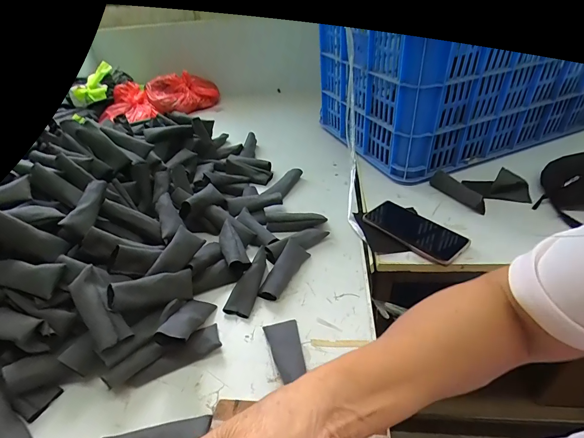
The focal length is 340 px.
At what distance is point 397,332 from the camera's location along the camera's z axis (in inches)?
10.18

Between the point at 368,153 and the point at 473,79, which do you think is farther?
the point at 368,153

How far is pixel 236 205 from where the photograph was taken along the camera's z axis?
64.1 centimetres

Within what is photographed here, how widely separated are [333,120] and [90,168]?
56.1cm

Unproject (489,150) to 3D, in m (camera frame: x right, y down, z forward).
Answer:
(0.416, -0.144, 0.710)

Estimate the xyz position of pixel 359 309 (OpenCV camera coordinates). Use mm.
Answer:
(93, 125, 462)

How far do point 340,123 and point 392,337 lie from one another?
0.670 metres

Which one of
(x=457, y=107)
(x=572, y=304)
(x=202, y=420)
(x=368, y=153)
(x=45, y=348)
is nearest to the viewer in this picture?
(x=572, y=304)

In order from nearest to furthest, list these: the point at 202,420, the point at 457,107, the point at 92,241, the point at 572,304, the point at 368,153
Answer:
the point at 572,304 → the point at 202,420 → the point at 92,241 → the point at 457,107 → the point at 368,153

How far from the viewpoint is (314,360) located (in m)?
0.409

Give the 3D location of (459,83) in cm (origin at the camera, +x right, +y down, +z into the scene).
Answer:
(28.2, -22.9, 56.8)

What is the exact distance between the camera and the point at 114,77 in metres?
1.028

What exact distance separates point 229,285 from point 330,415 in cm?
33.6

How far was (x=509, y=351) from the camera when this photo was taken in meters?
0.269

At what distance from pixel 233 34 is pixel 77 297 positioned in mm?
1173

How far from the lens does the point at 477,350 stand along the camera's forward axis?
0.864 feet

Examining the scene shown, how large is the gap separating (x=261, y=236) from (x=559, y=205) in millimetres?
516

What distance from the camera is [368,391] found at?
21.9 cm

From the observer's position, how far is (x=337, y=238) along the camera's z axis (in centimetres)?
57.7

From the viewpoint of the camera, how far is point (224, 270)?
0.519 metres

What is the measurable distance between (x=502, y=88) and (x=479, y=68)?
0.097 meters

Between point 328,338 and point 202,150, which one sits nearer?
point 328,338
